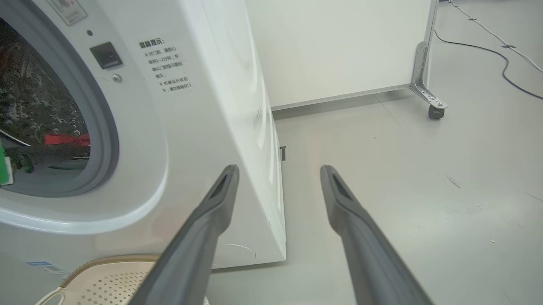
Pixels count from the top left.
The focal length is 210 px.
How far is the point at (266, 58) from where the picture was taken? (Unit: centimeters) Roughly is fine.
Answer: 70 cm
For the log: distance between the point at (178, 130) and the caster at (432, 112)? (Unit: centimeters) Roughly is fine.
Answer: 79 cm
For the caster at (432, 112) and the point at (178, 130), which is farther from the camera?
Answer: the caster at (432, 112)
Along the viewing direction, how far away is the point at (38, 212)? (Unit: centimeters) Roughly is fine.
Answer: 32 cm
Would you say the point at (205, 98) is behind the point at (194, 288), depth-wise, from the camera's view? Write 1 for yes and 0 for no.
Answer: 1
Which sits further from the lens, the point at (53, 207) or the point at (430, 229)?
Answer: the point at (430, 229)
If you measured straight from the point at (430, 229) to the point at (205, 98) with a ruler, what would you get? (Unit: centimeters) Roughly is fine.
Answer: 50 cm
